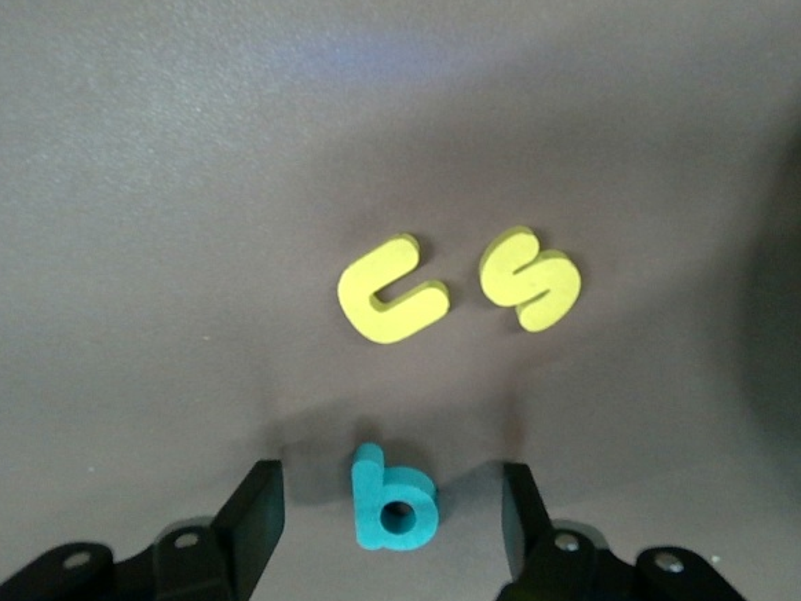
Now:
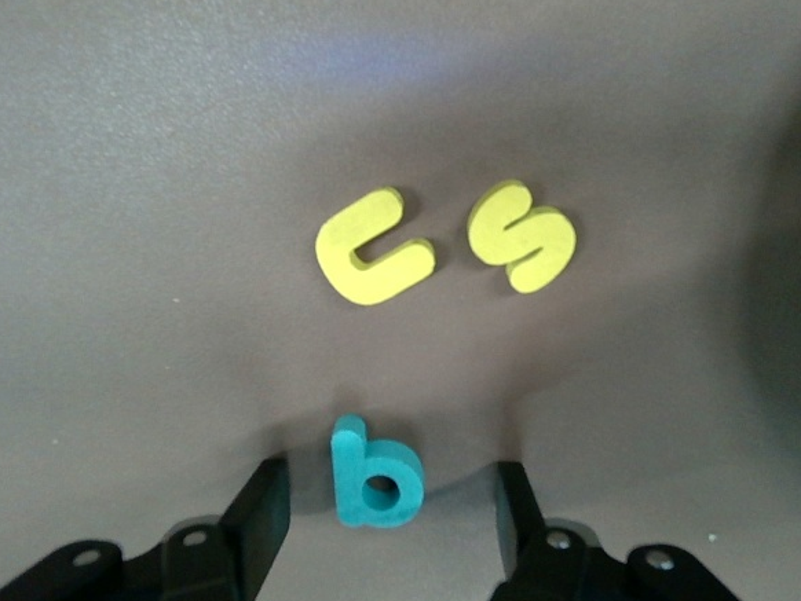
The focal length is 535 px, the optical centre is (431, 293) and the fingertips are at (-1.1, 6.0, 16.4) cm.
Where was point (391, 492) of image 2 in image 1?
[407, 517]
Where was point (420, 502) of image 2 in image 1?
[435, 526]
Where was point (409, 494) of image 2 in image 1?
[425, 519]
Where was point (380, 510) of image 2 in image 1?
[397, 534]
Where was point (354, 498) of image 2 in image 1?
[372, 522]
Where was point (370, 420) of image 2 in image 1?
[387, 445]
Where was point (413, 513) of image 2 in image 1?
[429, 536]
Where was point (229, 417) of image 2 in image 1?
[244, 432]
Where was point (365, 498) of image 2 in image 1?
[383, 522]
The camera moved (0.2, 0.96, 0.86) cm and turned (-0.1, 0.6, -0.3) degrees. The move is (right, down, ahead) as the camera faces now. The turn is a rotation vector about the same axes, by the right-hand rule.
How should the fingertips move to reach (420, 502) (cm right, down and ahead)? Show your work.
Same point in image 1: (435, 526)
Lens distortion: small
Corrected for the turn = (435, 526) rotated by (0.1, -0.6, 0.3) degrees = (428, 525)
Disparity in y = 525 − 502 = 23 px
Pixels from centre = 525 − 293 = 232 px
Depth = (focal length × move down − pixels from centre × move ahead) / disparity = (535 × 0.96 − 232 × 0.86) / 23 = (513.6 − 199.52) / 23 = 314.08 / 23 = 13.7 cm
Right of the camera = (x − centre x) × depth / focal length = (420 − 431) × 13.7 / 535 = -0.3 cm
Down from the camera = (y − centre y) × depth / focal length = (502 − 293) × 13.7 / 535 = 5.4 cm
From the fingertips = (right, down, depth) − fingertips = (-0.3, 5.4, 13.7) − (-1.1, 6.0, 16.4) = (0.8, -0.6, -2.7) cm
Between the fingers? maybe
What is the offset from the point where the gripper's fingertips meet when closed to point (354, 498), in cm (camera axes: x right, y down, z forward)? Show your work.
Same point in image 1: (372, 522)
Lens distortion: small
Corrected for the turn = (372, 522) rotated by (0.1, -0.6, 0.3) degrees = (365, 521)
Disparity in y = 521 − 498 = 23 px
Pixels from centre = 521 − 293 = 228 px
Depth = (focal length × move down − pixels from centre × move ahead) / disparity = (535 × 0.96 − 228 × 0.86) / 23 = (513.6 − 196.08) / 23 = 317.52 / 23 = 13.8 cm
Right of the camera = (x − centre x) × depth / focal length = (354 − 431) × 13.8 / 535 = -2.0 cm
Down from the camera = (y − centre y) × depth / focal length = (498 − 293) × 13.8 / 535 = 5.3 cm
From the fingertips = (right, down, depth) − fingertips = (-2.0, 5.3, 13.8) − (-1.1, 6.0, 16.4) = (-0.9, -0.7, -2.6) cm
Between the fingers? yes
